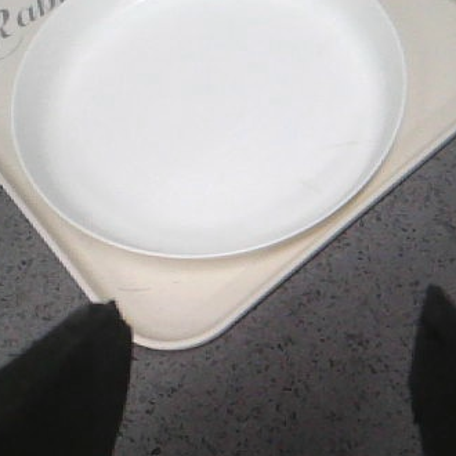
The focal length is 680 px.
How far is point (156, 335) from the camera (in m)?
0.278
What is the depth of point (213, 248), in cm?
29.0
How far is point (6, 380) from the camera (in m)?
0.087
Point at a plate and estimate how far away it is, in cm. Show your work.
Location: (209, 97)
Endpoints: (13, 99), (404, 99)
Size in the image = 404 - 13 = 391 px
Real size ~ 18.4 cm
Distance = focal length * real size / size in the image = 680 * 18.4 / 391 = 32.0 cm
